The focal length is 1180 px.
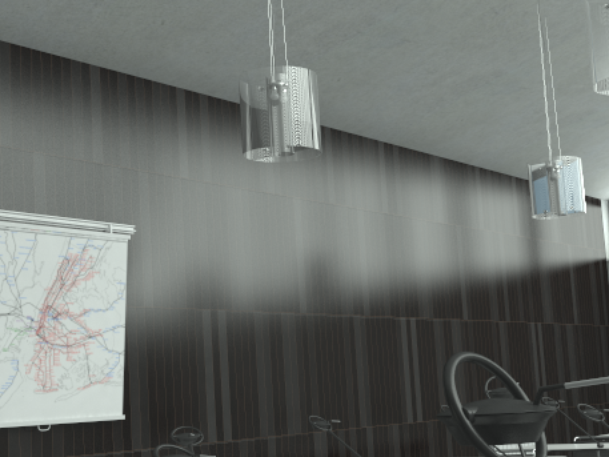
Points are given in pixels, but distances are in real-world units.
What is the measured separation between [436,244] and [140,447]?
4.07 m

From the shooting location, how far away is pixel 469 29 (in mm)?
8425

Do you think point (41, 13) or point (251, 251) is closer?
point (41, 13)

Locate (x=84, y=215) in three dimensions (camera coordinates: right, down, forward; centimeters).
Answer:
(-131, -8, 714)

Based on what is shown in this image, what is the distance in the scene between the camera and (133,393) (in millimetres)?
7252

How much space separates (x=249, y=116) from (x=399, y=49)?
3365 millimetres

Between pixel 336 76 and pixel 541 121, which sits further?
pixel 541 121

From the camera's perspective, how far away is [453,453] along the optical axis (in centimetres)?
1021

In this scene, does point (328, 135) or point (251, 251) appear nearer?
point (251, 251)

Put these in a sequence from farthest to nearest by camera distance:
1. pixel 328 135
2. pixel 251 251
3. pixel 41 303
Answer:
pixel 328 135
pixel 251 251
pixel 41 303

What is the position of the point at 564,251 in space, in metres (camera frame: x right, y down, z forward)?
(2.81, 0.24, 12.67)

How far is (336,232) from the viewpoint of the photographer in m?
9.24

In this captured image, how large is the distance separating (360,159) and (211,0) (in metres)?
2.89

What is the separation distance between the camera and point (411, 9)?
7.89 m

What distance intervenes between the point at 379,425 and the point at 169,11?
12.8ft

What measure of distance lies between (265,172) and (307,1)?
5.27ft

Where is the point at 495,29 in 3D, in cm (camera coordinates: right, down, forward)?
(138, -144, 854)

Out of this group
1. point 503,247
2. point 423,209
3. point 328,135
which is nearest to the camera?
point 328,135

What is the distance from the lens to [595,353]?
12946 mm

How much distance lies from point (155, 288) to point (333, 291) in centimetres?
196

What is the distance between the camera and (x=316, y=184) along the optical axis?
9118 mm

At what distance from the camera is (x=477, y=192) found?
11248mm

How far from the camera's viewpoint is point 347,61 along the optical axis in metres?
8.36
